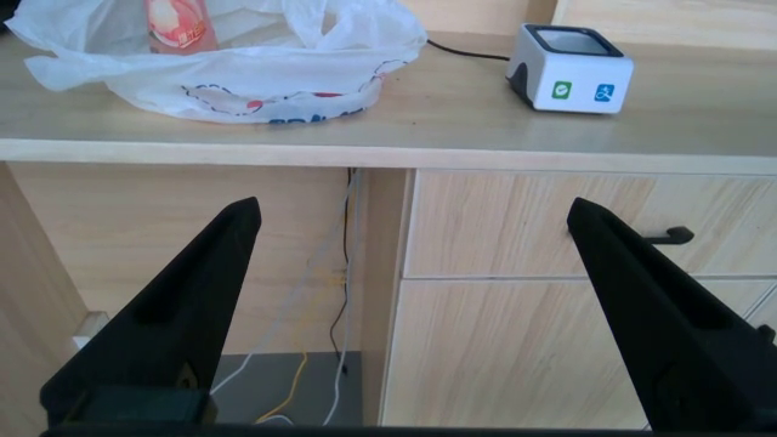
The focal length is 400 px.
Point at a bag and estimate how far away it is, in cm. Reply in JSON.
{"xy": [262, 77], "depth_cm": 32.6}
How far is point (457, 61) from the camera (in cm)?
54.5
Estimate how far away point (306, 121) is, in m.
0.345
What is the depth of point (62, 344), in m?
0.934
